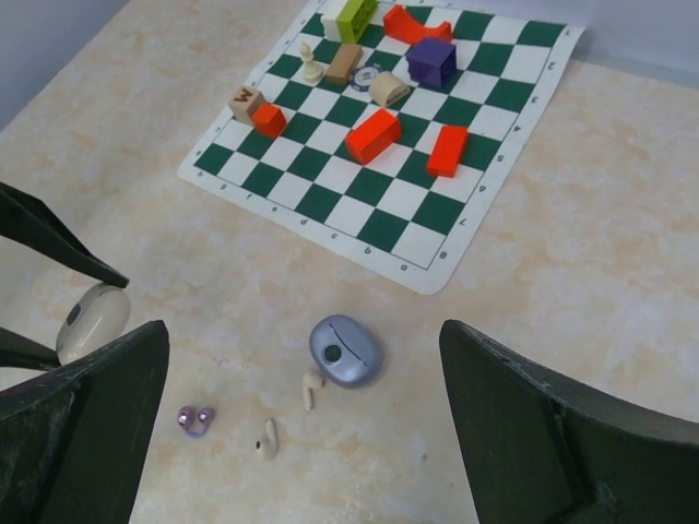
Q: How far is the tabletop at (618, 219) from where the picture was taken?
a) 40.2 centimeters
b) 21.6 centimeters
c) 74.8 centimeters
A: a)
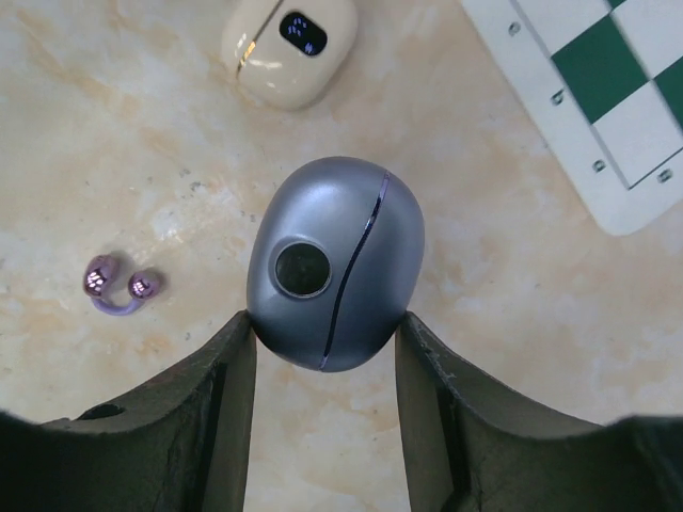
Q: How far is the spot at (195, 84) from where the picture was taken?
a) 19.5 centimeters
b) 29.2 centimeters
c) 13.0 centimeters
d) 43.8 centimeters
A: a)
